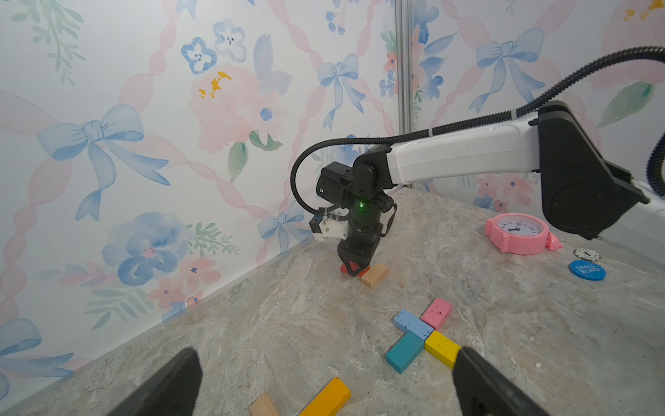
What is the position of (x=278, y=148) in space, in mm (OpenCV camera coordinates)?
(-139, -141, 672)

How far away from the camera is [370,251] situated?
1.681 ft

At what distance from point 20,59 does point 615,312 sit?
3.209ft

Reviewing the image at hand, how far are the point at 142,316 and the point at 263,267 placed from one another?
0.26 meters

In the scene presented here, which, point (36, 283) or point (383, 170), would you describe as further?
point (36, 283)

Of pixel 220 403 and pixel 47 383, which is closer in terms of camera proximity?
pixel 220 403

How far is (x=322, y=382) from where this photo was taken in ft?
1.32

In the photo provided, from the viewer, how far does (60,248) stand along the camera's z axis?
1.496ft

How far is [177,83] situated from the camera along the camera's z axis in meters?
0.51

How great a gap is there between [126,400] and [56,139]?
1.823 feet

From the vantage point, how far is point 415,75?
2.761 feet

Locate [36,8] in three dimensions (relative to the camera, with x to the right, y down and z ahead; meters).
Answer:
(-0.433, -0.274, 0.382)

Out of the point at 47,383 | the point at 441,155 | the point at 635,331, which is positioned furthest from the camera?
the point at 47,383

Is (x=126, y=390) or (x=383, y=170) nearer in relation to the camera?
(x=383, y=170)

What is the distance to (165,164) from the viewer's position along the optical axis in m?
0.53

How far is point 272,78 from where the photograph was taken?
624 mm

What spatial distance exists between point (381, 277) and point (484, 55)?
578 millimetres

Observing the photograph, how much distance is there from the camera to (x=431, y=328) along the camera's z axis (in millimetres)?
437

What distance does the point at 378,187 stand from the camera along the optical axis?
42.4cm

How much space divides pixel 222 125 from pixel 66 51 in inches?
9.93

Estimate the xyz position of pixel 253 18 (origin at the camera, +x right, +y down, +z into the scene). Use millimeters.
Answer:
(-170, -382, 568)

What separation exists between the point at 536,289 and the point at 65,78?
86.6 cm

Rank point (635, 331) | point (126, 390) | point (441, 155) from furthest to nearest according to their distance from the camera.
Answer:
point (126, 390), point (635, 331), point (441, 155)
